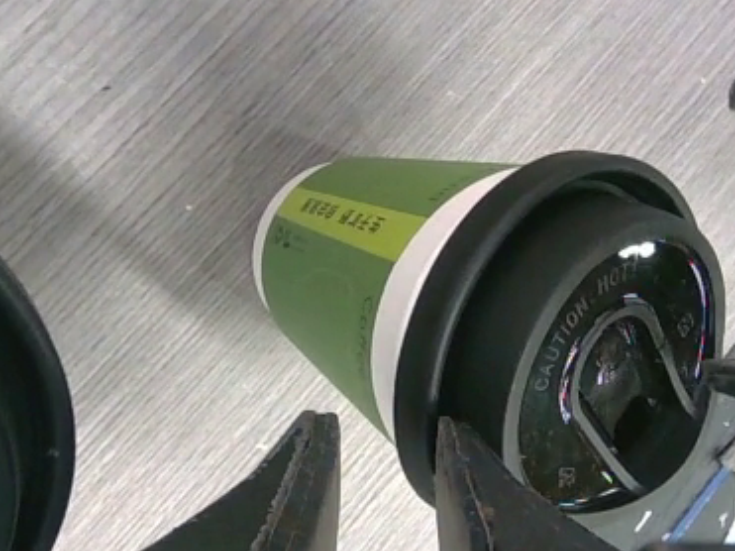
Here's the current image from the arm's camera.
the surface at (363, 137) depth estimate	26 cm
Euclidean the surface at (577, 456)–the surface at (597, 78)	19 cm
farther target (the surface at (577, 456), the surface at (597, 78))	the surface at (597, 78)
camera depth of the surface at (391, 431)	16 cm
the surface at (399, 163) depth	21 cm
